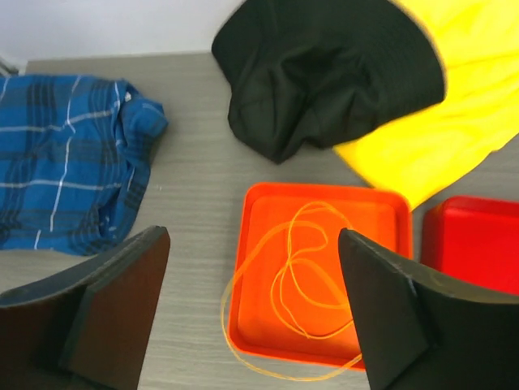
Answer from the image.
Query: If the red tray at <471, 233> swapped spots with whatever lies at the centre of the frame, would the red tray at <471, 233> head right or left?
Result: Left
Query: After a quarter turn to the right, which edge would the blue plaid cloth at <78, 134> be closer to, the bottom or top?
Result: Top
